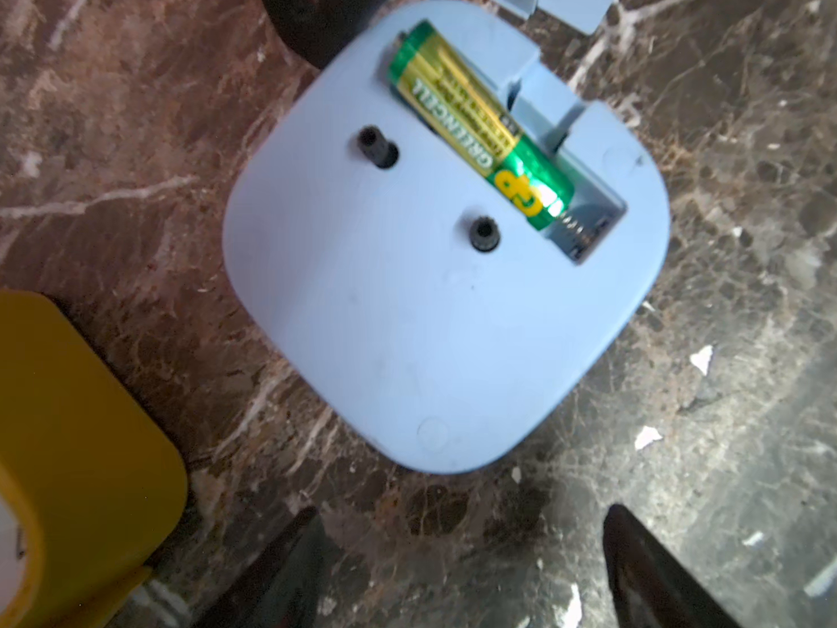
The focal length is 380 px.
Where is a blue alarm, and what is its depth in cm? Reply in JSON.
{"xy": [398, 331], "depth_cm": 8.3}
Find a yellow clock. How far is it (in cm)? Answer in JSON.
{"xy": [43, 420], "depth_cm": 9.8}
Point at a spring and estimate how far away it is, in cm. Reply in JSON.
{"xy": [574, 229], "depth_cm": 8.4}
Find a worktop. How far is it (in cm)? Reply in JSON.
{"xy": [811, 331], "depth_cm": 11.6}
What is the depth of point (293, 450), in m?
0.12
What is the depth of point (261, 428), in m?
0.12
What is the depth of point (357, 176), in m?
0.09
